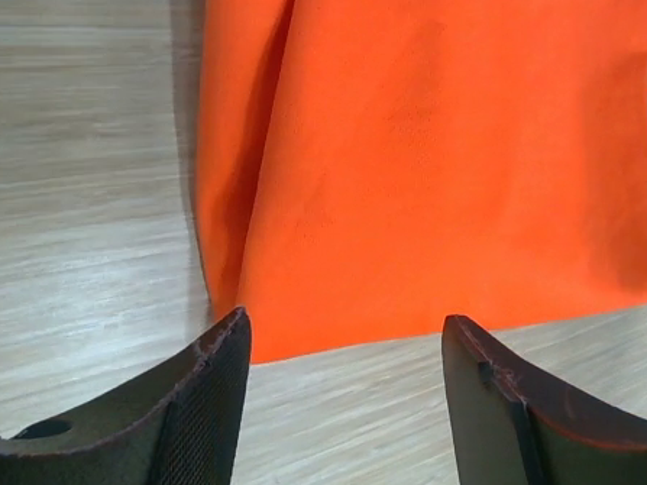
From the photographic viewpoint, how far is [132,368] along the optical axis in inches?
8.58

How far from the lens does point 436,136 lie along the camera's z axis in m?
0.208

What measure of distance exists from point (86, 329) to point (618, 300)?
23.3 centimetres

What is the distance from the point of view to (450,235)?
8.79 inches

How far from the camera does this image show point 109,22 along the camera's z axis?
0.181m

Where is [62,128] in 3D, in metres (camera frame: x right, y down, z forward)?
(-0.081, -0.036, 0.183)

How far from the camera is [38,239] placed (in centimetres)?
19.0

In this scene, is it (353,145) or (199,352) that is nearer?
(199,352)

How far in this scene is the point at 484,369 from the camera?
0.102m

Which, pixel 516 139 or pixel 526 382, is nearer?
pixel 526 382

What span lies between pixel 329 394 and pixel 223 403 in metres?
0.158

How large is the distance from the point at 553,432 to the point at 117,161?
0.543 feet

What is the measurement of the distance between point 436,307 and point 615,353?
22.5 cm

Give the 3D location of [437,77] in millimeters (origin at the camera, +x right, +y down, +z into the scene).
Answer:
(41, -59, 202)

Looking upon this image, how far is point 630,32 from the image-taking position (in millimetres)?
249

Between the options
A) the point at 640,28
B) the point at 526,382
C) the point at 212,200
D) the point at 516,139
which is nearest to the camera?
the point at 526,382

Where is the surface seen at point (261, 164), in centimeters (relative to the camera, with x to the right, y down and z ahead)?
(-2.1, -2.7, 19.7)

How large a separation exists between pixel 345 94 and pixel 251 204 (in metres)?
0.051

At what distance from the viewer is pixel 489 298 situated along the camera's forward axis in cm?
24.0

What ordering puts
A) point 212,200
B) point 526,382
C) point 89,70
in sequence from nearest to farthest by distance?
point 526,382 < point 89,70 < point 212,200

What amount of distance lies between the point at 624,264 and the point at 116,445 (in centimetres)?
25.6

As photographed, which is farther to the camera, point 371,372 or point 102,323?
point 371,372

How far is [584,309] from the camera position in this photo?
0.851ft
